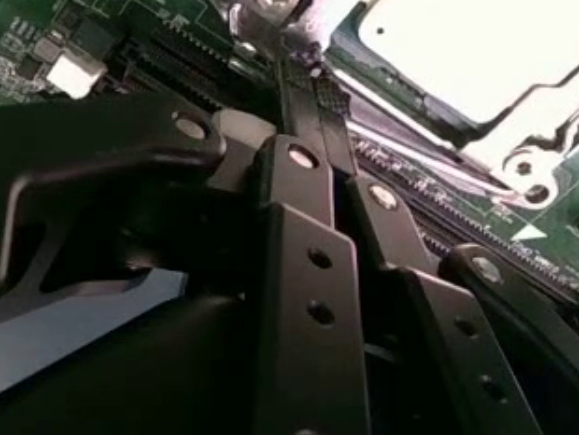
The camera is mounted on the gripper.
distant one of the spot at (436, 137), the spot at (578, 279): the spot at (578, 279)
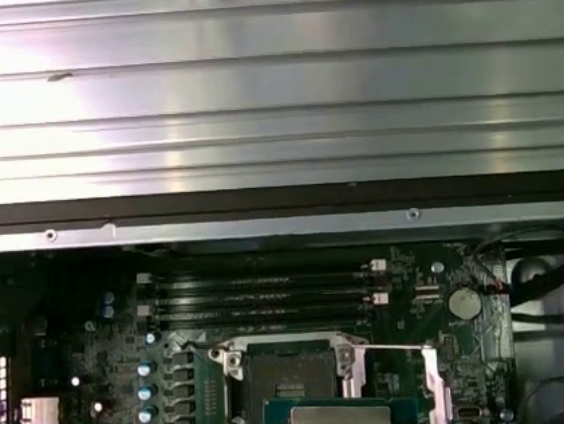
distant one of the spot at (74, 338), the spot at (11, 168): the spot at (11, 168)
